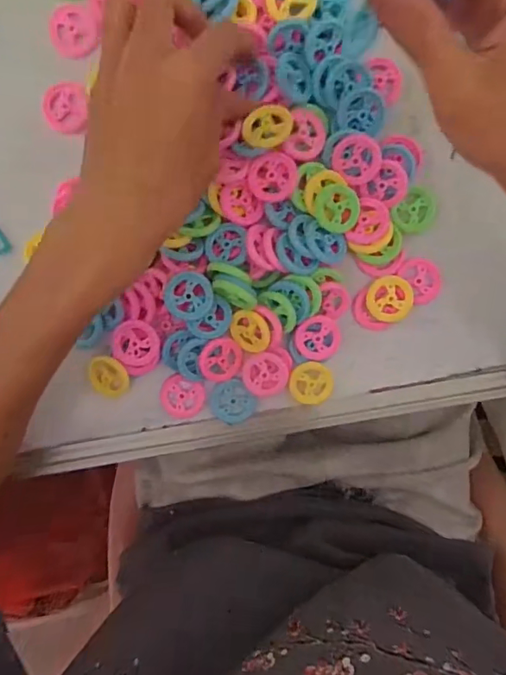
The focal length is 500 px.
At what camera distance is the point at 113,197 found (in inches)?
9.41

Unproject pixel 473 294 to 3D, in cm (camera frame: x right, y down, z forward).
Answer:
(14.8, -2.9, 33.9)

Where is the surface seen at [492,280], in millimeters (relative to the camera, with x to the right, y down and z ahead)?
(159, -37, 334)

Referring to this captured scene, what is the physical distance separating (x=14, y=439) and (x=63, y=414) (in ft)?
0.200

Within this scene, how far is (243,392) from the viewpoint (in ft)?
1.106

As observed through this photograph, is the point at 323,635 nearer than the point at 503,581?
Yes

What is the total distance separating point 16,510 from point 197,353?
1.700ft

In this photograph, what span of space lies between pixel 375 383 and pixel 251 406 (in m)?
0.085

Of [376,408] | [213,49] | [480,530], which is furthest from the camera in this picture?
[480,530]

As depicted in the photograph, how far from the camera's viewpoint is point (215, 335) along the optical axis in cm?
32.4

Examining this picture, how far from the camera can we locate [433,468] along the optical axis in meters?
0.429

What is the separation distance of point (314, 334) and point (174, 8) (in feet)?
0.647

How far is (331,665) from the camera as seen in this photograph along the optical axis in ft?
0.898

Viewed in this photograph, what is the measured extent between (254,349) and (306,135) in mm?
137

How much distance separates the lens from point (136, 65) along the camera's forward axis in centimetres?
23.7

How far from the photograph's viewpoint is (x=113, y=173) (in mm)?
238

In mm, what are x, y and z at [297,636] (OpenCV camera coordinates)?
(26, 177, 298)

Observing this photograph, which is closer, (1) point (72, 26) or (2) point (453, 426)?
(1) point (72, 26)

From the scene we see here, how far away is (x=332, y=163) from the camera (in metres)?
0.314

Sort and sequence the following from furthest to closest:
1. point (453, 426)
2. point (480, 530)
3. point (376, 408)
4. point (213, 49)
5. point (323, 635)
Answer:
point (480, 530), point (453, 426), point (376, 408), point (323, 635), point (213, 49)

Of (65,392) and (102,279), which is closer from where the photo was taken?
(102,279)

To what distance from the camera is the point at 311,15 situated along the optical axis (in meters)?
0.297

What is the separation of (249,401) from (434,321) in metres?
0.138
